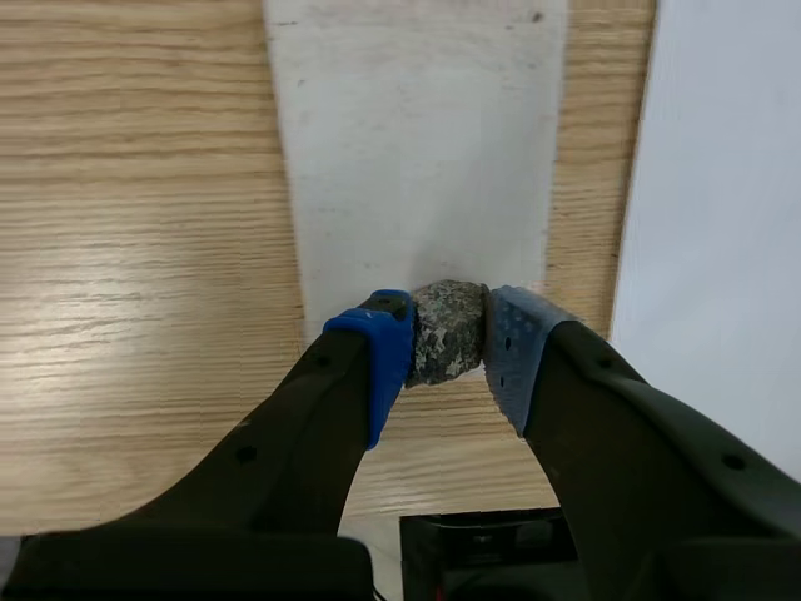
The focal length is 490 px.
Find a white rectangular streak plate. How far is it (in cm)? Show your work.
Pixel: (413, 152)
Endpoints: (287, 172), (553, 172)
Apparent span = 553 - 287 = 266 px
Actual span ≈ 5.9 cm
Distance from the camera = focal length · actual span / apparent span = 490 · 5.9 / 266 = 10.9 cm
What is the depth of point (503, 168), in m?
0.109
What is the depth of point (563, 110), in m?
0.115
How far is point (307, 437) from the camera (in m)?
0.083
